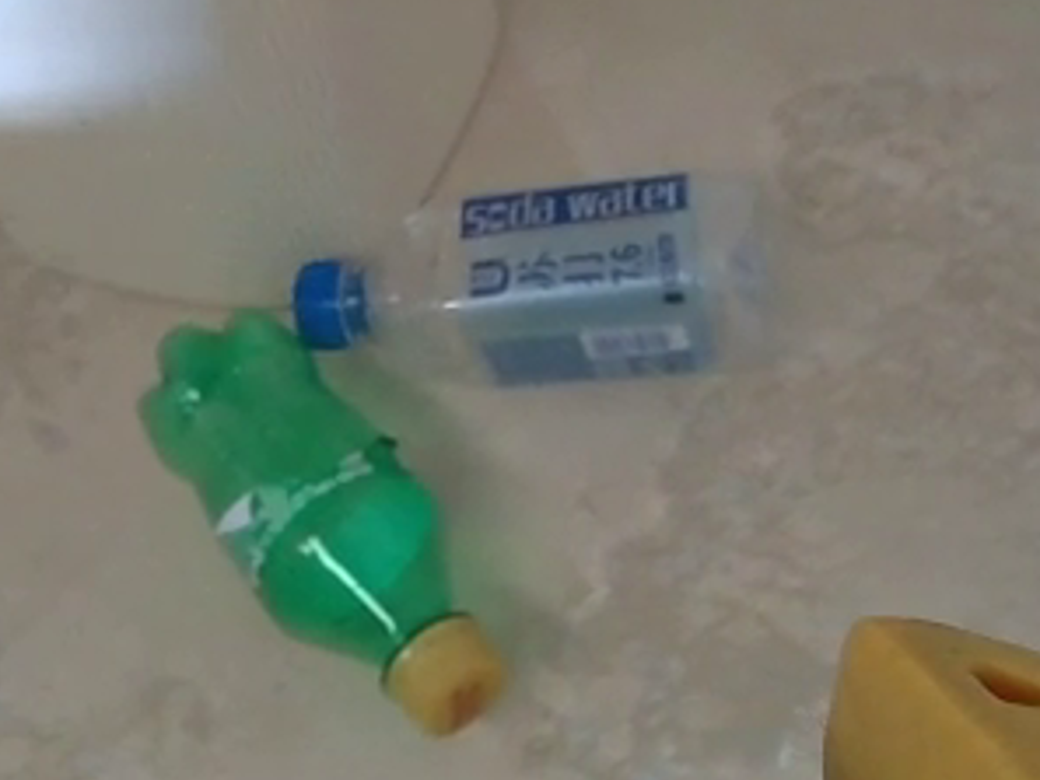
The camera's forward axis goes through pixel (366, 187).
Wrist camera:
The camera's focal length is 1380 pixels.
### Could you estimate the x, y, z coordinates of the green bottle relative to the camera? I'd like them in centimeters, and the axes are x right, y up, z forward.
-1.2, -9.9, 40.1

